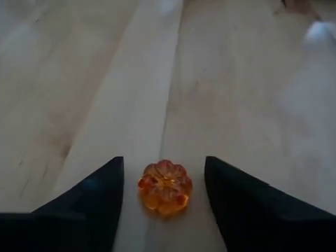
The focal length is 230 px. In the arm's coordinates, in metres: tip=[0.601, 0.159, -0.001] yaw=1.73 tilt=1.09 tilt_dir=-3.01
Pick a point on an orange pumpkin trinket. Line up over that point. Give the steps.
Orange pumpkin trinket: at (164, 187)
Going straight down, the gripper lands at: (162, 166)
Offset right in the picture ~ 0.000 m
Offset up in the picture ~ -0.015 m
Picture right, in the arm's axes = (cos(yaw), sin(yaw)) = (cos(1.73), sin(1.73)) = (-0.159, 0.987)
Picture up, in the arm's axes = (-sin(yaw), cos(yaw)) = (-0.987, -0.159)
Move = offset right * picture right + offset up * picture up = 0.000 * (-0.159, 0.987) + (-0.015) * (-0.987, -0.159) = (0.015, 0.002) m
Target = tip + move = (0.601, 0.159) + (0.015, 0.002) = (0.616, 0.161) m
Distance to move = sqrt(0.015**2 + 0.002**2) = 0.015 m
Lined up before the move (within 0.02 m)? 0.015 < 0.02, so yes
